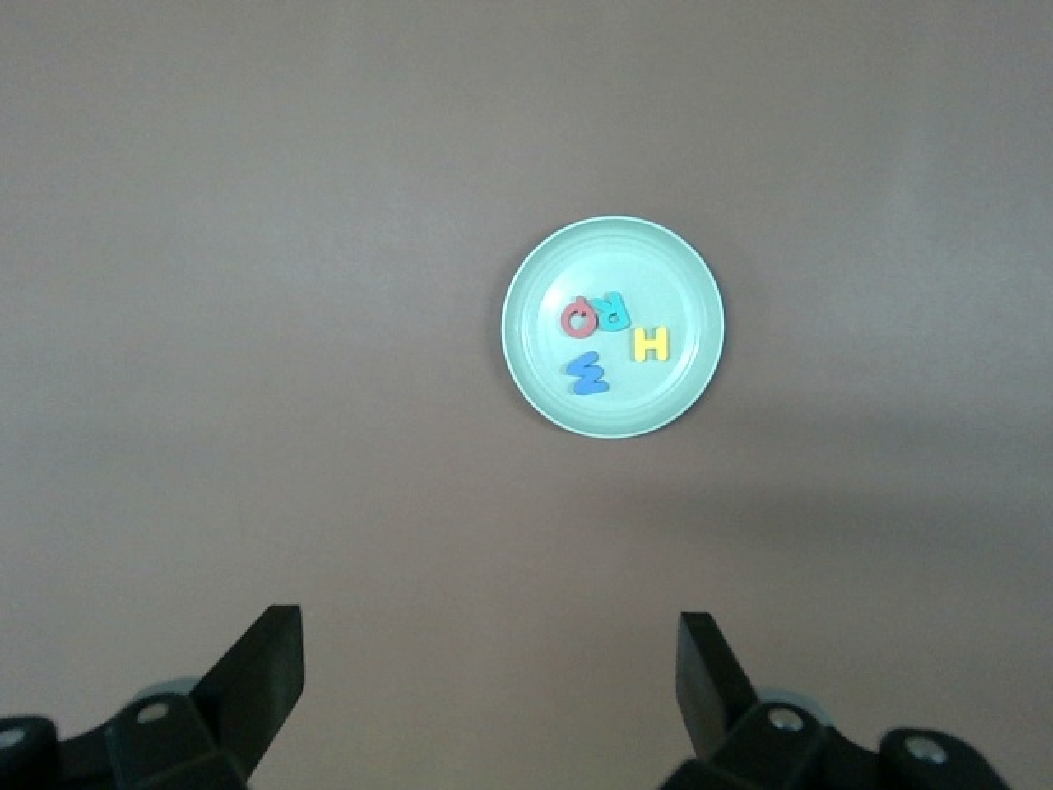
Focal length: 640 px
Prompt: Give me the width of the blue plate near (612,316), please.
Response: approx. 19.9 cm

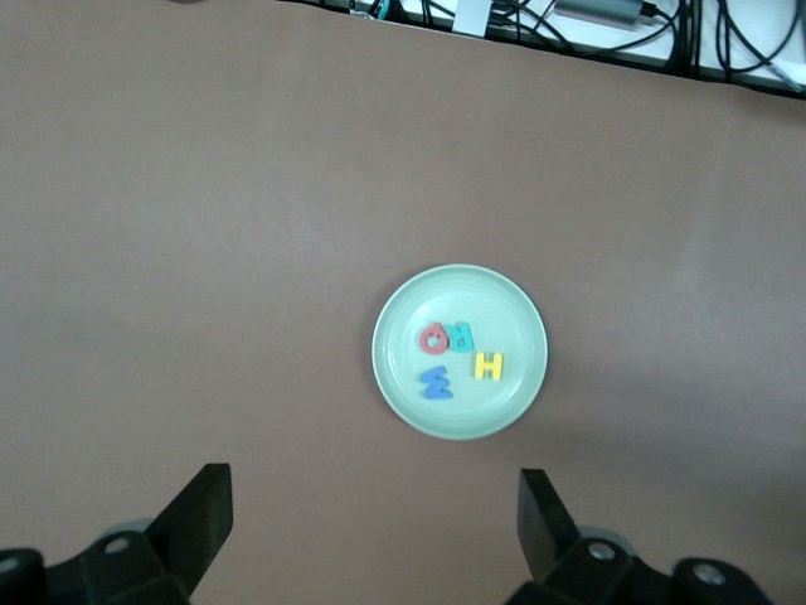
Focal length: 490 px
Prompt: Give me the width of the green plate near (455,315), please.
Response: approx. 20.0 cm

